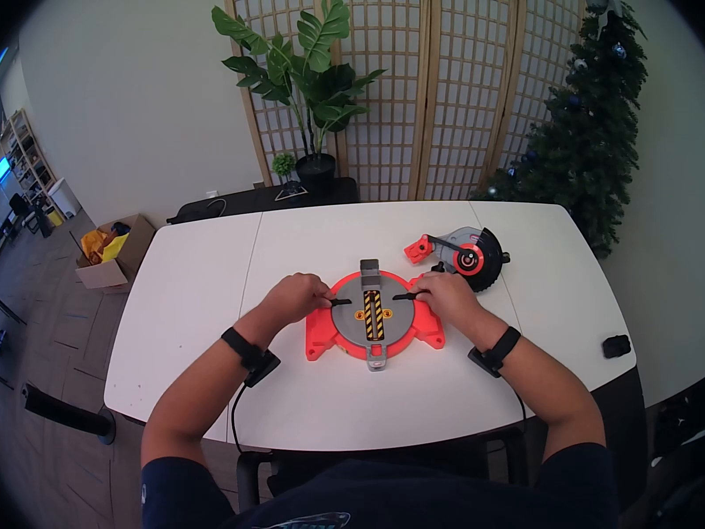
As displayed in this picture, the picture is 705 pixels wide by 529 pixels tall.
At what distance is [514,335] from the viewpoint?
34.8 cm

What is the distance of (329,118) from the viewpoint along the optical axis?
0.93 metres

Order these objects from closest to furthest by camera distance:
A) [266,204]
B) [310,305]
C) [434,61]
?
1. [310,305]
2. [434,61]
3. [266,204]

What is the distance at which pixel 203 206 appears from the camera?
1.28 meters

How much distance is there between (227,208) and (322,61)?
32.44 inches

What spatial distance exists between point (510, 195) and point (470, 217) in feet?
1.87

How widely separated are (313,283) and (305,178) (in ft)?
2.83

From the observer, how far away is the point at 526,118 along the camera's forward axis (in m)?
1.04

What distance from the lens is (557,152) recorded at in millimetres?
707

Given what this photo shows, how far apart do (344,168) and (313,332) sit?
3.408 ft

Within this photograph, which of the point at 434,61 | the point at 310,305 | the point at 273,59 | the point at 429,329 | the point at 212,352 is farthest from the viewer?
the point at 434,61

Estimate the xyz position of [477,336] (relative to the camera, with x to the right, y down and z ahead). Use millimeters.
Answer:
(188, 108, 365)

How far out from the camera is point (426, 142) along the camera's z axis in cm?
118.4

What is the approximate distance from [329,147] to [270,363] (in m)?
1.11

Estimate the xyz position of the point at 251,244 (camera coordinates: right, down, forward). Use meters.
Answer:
(-0.258, -0.053, 0.658)

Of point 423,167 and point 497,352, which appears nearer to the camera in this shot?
point 497,352

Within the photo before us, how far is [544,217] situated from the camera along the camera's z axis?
2.305 ft

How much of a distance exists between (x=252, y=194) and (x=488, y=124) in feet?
4.14

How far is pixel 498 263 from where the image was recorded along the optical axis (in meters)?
0.48

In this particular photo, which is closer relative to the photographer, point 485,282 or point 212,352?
point 212,352

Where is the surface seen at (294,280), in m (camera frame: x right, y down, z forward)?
(-0.093, 0.026, 0.423)

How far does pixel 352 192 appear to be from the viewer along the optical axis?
133.2 centimetres

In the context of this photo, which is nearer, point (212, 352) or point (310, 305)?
point (212, 352)
